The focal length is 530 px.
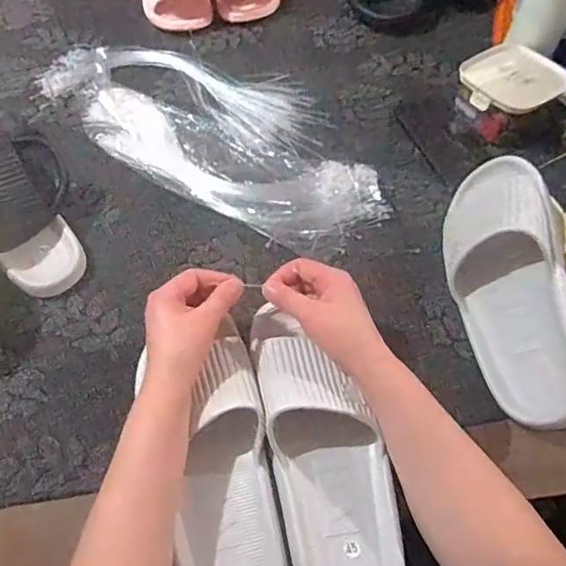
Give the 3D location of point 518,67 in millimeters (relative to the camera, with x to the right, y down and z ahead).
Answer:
(295, -274, 717)

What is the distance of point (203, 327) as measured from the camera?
46.1cm

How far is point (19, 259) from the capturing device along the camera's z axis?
22.90 inches

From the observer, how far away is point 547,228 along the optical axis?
21.42 inches

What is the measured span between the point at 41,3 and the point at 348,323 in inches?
31.32

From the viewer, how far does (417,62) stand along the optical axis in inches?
32.65

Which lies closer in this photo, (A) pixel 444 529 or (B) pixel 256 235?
(A) pixel 444 529

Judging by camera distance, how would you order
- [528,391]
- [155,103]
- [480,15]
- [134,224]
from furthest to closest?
[480,15]
[155,103]
[134,224]
[528,391]

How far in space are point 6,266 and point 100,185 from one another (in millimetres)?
166

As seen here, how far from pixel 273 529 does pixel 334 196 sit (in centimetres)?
37.5

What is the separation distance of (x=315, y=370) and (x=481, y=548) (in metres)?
0.182

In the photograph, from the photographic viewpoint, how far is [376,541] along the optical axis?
46.1 cm

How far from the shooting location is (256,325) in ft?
1.821

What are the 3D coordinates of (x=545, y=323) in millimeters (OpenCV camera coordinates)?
(234, 36, 517)

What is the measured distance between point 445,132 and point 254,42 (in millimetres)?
329

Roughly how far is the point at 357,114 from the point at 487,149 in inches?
6.83

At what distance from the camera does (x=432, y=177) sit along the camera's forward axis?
0.698 metres

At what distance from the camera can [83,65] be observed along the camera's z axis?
77.2cm

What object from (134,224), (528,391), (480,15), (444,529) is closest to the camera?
(444,529)

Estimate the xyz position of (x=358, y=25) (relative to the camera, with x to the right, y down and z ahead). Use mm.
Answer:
(115, -403, 850)

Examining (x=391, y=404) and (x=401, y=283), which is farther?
(x=401, y=283)

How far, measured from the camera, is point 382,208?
653mm

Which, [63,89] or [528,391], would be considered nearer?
[528,391]
